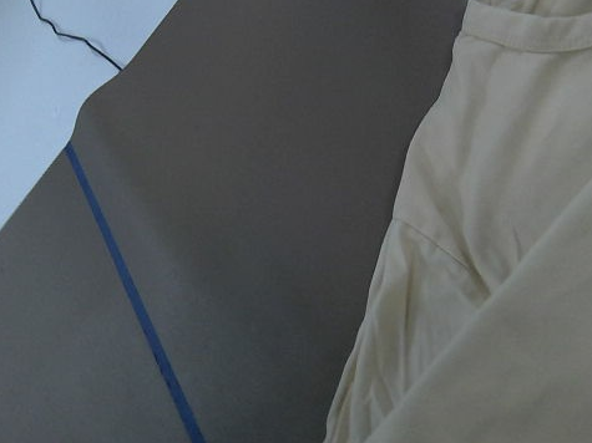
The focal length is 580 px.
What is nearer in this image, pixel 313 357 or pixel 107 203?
pixel 313 357

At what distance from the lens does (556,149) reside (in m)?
0.287

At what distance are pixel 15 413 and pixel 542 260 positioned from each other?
0.452 metres

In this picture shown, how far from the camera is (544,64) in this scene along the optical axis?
0.296m

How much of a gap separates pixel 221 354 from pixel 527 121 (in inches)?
9.43

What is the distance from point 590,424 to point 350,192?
0.180 m

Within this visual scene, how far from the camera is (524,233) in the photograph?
289mm

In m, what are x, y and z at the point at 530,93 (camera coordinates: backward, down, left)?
(-0.299, -0.067, -0.124)

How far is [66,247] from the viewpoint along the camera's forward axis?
50.9 cm

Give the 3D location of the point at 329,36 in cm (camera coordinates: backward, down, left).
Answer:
(-38.8, -12.6, -2.3)

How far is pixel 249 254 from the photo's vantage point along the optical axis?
1.283 feet

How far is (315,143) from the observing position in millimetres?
377

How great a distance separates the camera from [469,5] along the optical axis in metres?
0.318

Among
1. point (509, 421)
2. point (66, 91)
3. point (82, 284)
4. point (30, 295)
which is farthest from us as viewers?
point (66, 91)

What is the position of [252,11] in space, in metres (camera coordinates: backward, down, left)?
(-0.436, -0.160, 0.033)

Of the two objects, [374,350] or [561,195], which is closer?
[561,195]

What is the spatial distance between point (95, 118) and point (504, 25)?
36.6 cm

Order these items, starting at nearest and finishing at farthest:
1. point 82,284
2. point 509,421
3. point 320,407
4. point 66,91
1. point 509,421
2. point 320,407
3. point 82,284
4. point 66,91

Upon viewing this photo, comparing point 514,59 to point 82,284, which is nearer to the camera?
point 514,59

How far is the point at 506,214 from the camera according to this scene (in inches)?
11.62

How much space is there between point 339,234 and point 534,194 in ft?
0.382

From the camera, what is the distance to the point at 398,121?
346 millimetres

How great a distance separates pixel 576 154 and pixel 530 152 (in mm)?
22
